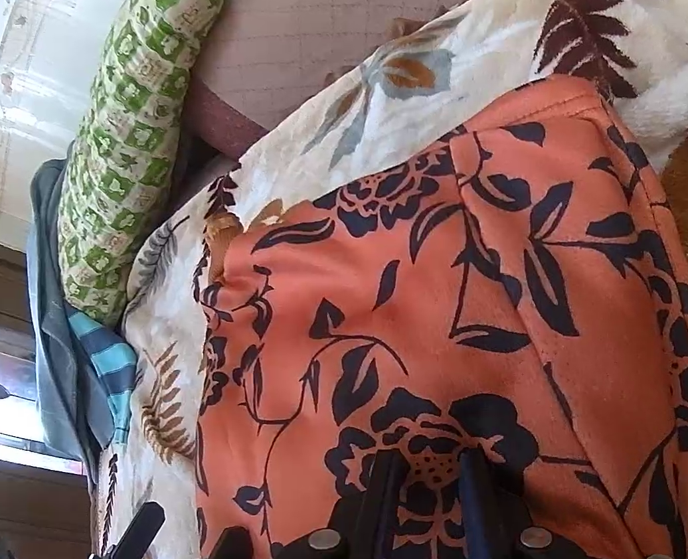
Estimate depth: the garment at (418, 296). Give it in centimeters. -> 13.4 centimeters
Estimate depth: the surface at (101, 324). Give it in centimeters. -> 55.7 centimeters
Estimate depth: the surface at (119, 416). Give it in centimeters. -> 51.3 centimeters
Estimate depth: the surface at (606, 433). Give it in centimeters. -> 7.5 centimeters
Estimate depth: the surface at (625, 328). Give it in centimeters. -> 8.2 centimeters
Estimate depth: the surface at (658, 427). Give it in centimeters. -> 7.1 centimeters
